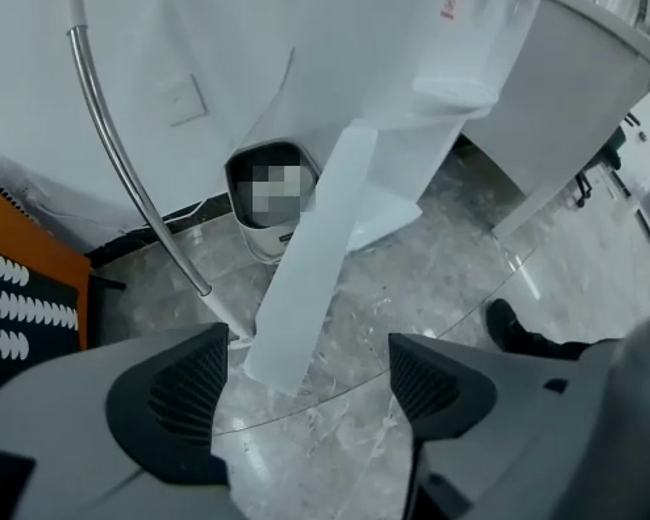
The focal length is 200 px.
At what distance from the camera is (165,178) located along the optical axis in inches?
15.34

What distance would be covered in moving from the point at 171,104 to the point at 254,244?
1.139ft

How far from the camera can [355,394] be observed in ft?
1.434

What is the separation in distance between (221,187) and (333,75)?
1.395 ft

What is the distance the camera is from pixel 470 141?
838 mm

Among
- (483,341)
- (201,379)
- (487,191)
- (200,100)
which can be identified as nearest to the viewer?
(201,379)

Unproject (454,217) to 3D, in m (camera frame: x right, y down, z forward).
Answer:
(0.484, -0.148, 0.657)

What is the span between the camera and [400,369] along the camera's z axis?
0.255 feet

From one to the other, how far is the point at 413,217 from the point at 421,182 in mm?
128

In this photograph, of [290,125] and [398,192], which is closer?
[290,125]

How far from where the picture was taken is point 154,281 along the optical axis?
509 millimetres

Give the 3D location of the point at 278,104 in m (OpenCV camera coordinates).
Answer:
(-0.105, -0.354, 0.367)

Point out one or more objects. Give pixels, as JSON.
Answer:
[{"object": "water dispenser", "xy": [411, 26]}]

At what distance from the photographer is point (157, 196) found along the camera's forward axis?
0.421 m

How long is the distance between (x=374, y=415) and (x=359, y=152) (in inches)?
21.67

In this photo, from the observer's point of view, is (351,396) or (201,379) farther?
(351,396)

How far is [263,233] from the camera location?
36.4 centimetres

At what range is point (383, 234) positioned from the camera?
0.573 metres
